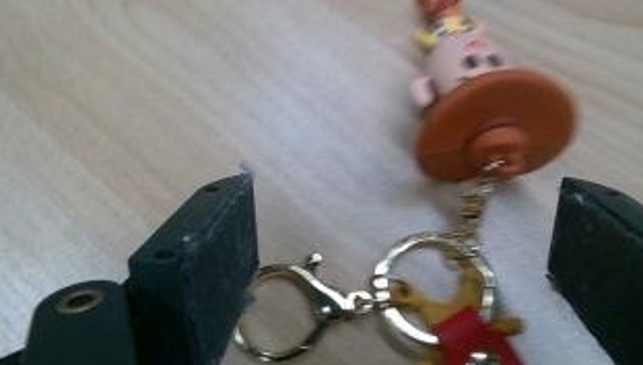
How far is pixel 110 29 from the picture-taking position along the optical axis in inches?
5.87

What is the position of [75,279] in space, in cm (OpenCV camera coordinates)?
(-6.0, 2.4, 11.5)

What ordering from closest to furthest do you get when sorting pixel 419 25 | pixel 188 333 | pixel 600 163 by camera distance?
pixel 188 333, pixel 600 163, pixel 419 25

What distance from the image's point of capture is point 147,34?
0.488 feet

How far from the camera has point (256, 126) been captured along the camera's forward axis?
0.440 feet

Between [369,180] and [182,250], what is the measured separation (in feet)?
0.230

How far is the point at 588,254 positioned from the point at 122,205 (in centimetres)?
11.2

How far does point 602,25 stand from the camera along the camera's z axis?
0.154 m

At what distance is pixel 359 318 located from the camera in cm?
11.1

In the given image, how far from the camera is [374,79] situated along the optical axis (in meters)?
0.142

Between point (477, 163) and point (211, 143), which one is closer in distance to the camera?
point (477, 163)

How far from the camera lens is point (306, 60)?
14.5 centimetres

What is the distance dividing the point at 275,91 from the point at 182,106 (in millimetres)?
27

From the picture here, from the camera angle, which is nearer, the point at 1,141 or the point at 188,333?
the point at 188,333

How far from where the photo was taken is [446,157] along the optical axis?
0.112 meters

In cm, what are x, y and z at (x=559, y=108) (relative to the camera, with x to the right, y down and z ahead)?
(5.8, -1.8, 10.3)

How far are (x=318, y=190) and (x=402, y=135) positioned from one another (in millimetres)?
31

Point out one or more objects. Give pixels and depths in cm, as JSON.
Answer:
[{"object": "wooden bench", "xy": [85, 67], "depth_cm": 14.3}, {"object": "keychain", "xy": [466, 242], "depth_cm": 11.8}]
